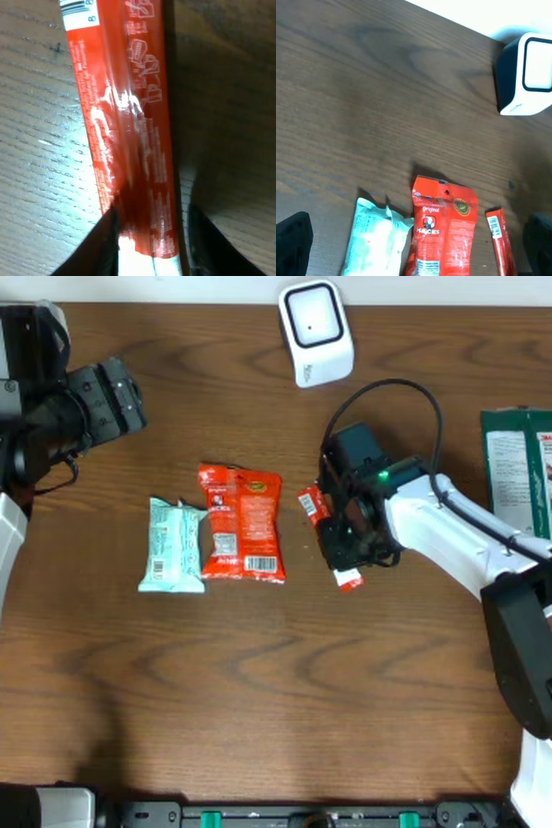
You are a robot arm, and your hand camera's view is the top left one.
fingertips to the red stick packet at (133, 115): 4.5 centimetres
